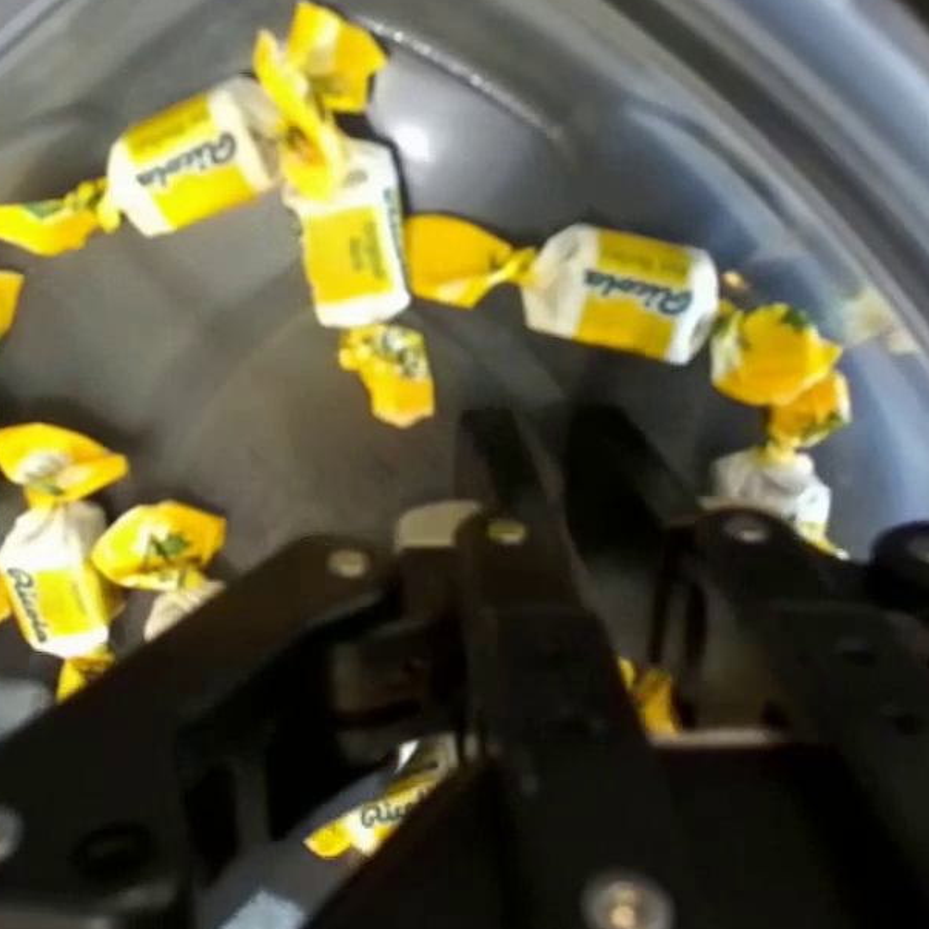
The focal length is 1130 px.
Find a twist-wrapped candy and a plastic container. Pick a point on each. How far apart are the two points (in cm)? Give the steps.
Twist-wrapped candy: at (620, 290), depth ≈ 15.1 cm
Plastic container: at (661, 79), depth ≈ 14.6 cm
Offset across the image ≈ 2.7 cm
Depth offset = 15.1 − 14.6 = 0.5 cm
Straight-line distance = √(offset across the image² + depth offset²) = √(2.7² + 0.5²) = 2.7 cm
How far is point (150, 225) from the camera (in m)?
0.158
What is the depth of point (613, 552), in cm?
13.8
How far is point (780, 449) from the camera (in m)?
0.159
